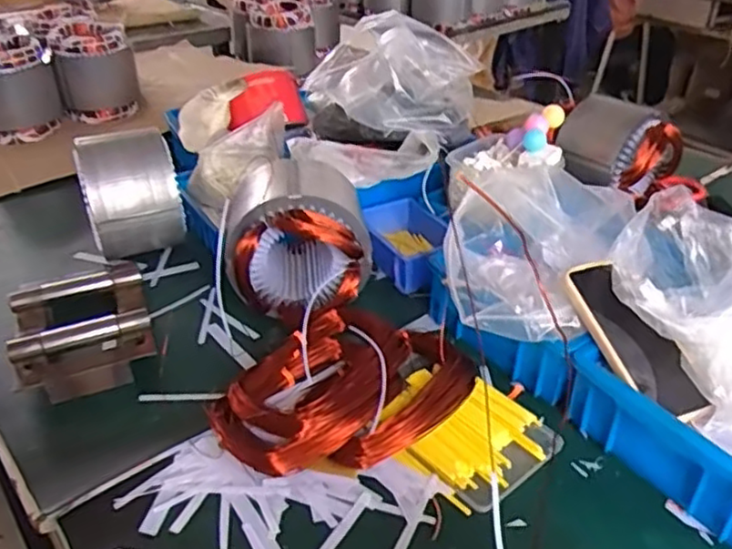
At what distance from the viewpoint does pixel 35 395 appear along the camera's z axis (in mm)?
655

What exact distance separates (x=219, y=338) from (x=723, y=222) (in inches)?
21.43

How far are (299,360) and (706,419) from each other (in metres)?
0.382

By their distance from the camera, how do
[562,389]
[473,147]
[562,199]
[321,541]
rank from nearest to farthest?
[321,541]
[562,389]
[562,199]
[473,147]

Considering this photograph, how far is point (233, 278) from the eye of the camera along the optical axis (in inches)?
29.22

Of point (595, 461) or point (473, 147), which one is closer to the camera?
point (595, 461)

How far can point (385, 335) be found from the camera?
674mm

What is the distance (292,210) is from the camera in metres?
0.681

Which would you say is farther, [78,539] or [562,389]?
[562,389]

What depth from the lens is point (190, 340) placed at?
0.737 metres

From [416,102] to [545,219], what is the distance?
0.288 metres

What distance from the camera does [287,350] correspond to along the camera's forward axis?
67.1 cm

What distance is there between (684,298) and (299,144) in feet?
1.662

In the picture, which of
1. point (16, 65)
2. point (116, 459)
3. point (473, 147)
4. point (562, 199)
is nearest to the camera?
point (116, 459)

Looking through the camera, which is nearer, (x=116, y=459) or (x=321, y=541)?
(x=321, y=541)

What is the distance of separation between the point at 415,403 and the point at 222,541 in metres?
0.210

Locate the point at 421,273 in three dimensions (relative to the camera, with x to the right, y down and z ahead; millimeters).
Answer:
(66, -1, 786)

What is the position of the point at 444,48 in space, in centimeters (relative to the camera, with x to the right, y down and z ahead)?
(11.5, -32.9, 96.1)

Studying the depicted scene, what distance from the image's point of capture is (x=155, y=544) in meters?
0.534

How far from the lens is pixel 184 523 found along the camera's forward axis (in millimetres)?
549

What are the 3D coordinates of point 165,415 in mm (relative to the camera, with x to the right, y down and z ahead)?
(-193, 136, 642)

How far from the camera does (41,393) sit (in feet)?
2.148

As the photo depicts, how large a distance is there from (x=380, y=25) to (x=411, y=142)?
6.93 inches
